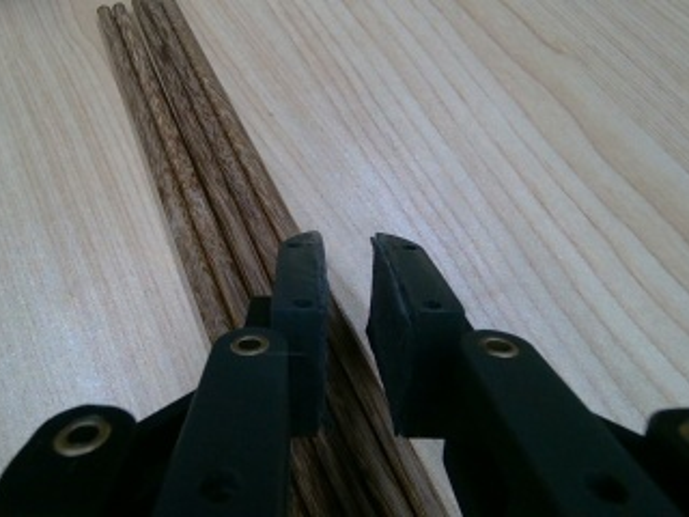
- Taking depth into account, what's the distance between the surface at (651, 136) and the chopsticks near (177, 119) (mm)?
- The estimated distance from the chopsticks near (177, 119) to the surface at (651, 136) is 149 mm.
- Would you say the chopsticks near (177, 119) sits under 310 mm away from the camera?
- yes
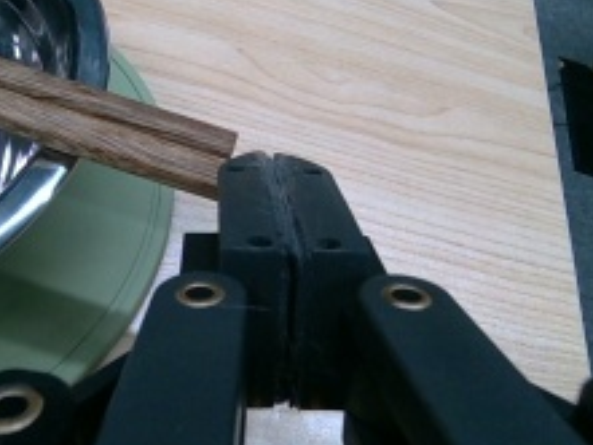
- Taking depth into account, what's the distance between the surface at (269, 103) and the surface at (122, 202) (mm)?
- The estimated distance from the surface at (122, 202) to the surface at (269, 103) is 65 mm.
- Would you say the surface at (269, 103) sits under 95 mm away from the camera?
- no
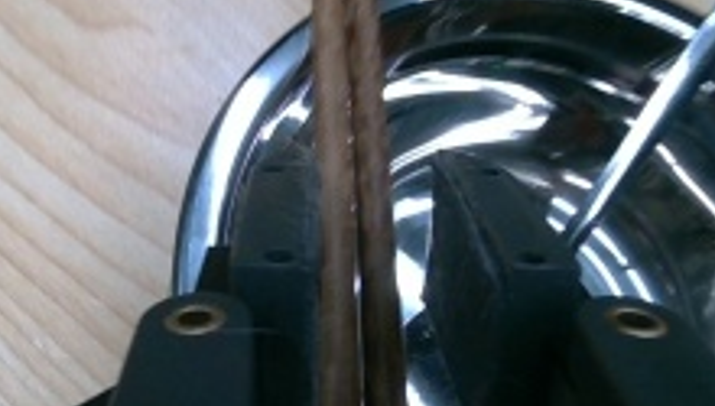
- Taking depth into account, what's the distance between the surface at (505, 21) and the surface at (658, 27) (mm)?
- The estimated distance from the surface at (658, 27) to the surface at (505, 21) is 32 mm.
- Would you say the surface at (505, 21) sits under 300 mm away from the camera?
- yes
